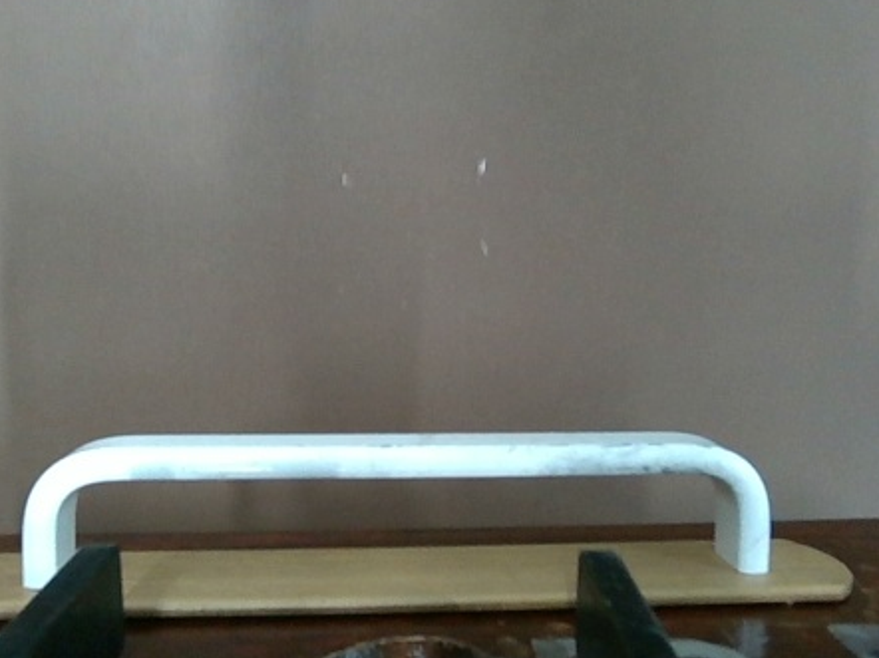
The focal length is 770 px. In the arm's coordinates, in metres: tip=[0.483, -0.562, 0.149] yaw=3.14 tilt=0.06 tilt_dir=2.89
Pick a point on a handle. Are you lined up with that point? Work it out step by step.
Handle: at (396, 462)
Going straight down, the gripper lands at: (352, 548)
Gap right in the picture ≈ 0.011 m
Gap up in the picture ≈ 0.019 m
Picture right, in the arm's axes = (cos(yaw), sin(yaw)) = (cos(3.14), sin(3.14)) = (-1.000, 0.002)
Picture up, in the arm's axes = (-sin(yaw), cos(yaw)) = (-0.002, -1.000)
Move = gap right × picture right + gap up × picture up = 0.011 × (-1.000, 0.002) + 0.019 × (-0.002, -1.000) = (-0.011, -0.019) m
Goal = tip + move = (0.483, -0.562) + (-0.011, -0.019) = (0.472, -0.581) m
Distance to move = √((-0.011)² + (-0.019)²) = 0.022 m
Lined up (within 0.02 m)? 0.022 ≥ 0.02, so no
